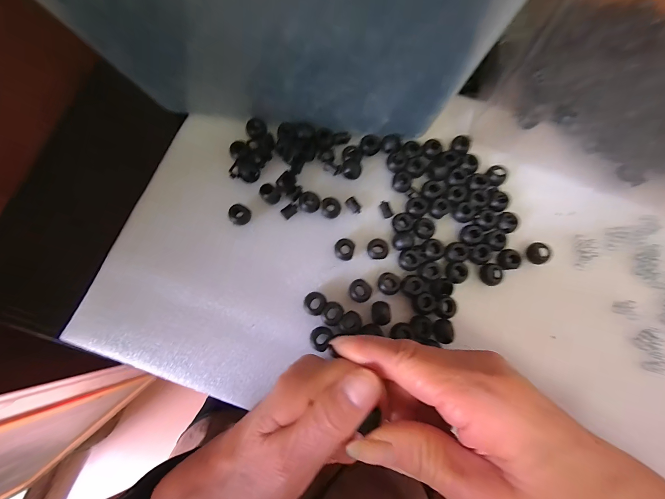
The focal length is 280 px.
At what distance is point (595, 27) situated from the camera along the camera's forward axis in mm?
288

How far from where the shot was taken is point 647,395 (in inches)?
9.08

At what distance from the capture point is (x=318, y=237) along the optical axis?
0.252 m

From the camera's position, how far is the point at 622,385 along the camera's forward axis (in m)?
0.231

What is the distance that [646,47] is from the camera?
0.273 metres

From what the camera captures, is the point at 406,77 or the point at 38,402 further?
the point at 38,402

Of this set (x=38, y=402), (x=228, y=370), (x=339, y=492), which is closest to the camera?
(x=228, y=370)

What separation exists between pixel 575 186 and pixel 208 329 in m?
0.362

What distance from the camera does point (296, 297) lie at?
9.53 inches

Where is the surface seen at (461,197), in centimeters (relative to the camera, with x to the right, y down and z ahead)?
(11.6, -4.7, 25.3)

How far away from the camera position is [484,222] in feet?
0.817

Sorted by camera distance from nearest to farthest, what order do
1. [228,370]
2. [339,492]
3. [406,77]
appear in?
[406,77], [228,370], [339,492]

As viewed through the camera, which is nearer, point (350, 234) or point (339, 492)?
point (350, 234)

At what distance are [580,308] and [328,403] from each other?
0.790 ft

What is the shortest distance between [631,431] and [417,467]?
0.224 metres

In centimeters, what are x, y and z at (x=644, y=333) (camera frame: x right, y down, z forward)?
(26.8, 7.2, 24.2)

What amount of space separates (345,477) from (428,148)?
0.356 meters

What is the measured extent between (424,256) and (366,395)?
13.6cm

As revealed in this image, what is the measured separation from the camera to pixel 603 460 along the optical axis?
11.6 centimetres

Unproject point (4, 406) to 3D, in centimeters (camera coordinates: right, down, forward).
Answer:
(-55.0, 26.2, 47.2)

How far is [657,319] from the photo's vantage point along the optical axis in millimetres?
245

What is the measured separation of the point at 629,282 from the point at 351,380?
0.283 metres
